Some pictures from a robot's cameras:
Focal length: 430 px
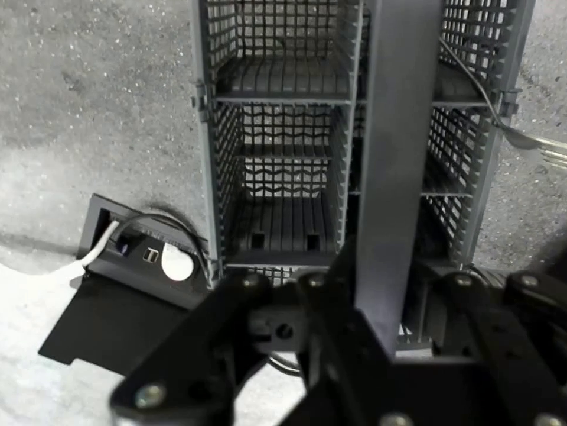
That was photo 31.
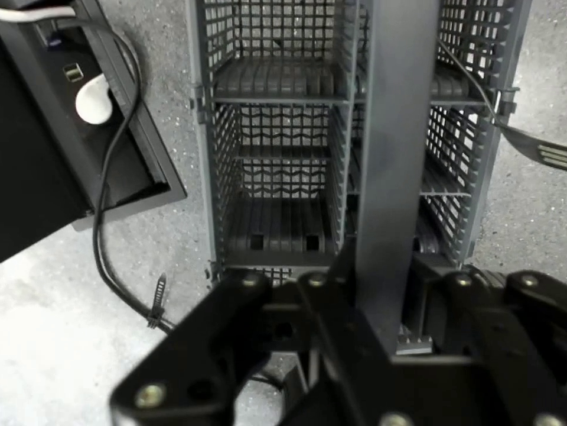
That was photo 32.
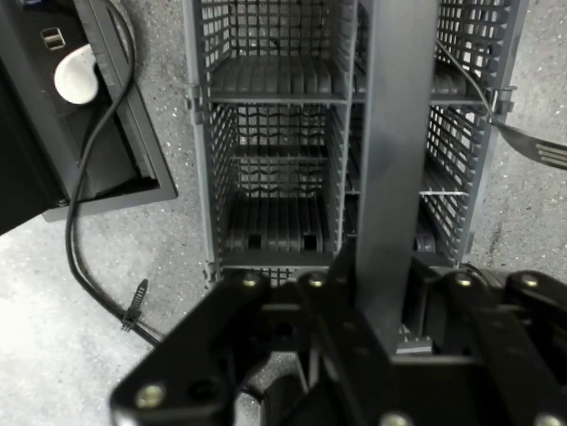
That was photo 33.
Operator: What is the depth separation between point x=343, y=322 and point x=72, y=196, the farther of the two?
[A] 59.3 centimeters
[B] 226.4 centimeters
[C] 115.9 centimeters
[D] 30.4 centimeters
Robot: D
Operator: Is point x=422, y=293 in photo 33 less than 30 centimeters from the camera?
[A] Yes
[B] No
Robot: A
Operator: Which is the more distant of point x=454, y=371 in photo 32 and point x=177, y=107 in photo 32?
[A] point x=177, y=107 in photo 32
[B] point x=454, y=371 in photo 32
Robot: A
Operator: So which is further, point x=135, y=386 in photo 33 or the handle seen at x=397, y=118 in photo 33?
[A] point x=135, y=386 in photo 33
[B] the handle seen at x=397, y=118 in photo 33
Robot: B
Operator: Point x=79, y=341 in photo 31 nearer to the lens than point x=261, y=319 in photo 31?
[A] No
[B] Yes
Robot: A
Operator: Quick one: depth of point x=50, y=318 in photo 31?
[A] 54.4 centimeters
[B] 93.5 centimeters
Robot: A
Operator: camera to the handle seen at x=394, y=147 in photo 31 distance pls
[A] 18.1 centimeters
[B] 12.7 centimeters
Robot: B
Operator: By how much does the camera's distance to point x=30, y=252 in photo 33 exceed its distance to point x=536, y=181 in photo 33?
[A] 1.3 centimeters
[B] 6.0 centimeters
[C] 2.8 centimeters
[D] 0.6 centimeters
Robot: B
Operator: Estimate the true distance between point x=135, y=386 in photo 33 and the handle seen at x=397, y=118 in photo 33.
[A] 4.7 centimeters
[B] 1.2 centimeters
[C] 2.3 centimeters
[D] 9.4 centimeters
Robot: D
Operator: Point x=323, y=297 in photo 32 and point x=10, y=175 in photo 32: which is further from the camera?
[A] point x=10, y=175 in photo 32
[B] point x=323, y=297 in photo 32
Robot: A
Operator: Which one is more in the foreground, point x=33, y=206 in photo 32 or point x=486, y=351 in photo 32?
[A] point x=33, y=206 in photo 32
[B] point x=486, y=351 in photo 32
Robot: B
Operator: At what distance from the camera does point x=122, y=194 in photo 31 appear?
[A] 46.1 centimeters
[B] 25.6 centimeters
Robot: A
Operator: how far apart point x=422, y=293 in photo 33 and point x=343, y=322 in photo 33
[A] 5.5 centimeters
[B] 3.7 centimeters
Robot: A
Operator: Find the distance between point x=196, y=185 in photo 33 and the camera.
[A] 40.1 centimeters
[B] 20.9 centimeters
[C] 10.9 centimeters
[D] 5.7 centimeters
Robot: A
